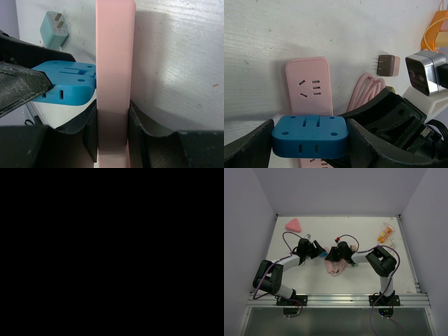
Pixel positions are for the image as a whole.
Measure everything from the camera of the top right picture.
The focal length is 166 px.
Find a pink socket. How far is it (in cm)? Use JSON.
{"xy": [308, 86], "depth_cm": 16.9}
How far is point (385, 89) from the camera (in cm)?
21.2
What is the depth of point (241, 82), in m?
0.156
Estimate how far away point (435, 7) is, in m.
0.493
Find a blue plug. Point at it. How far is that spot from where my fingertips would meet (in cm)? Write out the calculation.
Where the fingertips would meet: at (311, 121), depth ≈ 14.8 cm
Blue plug: at (309, 135), depth ≈ 13.0 cm
Ahead = object depth − fingertip depth = 13.0 − 14.8 = -1.8 cm
Right of the fingertips ≈ 0.0 cm
Down from the fingertips ≈ 0.8 cm
Straight-line distance = √(ahead² + right² + down²) = √((-1.8)² + 0.0² + 0.8²) = 2.0 cm
